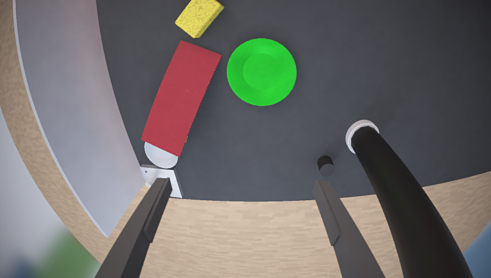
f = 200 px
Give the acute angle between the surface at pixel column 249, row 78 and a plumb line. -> 90°
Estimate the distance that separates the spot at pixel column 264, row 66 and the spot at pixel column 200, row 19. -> 16.4cm
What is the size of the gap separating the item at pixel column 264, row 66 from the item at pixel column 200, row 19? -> 7.9cm
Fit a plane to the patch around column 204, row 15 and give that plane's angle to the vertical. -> 90°
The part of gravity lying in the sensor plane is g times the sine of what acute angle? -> 30°
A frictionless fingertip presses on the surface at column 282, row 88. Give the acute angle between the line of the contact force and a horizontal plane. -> 67°
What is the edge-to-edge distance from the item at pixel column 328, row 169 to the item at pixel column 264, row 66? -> 19.1cm
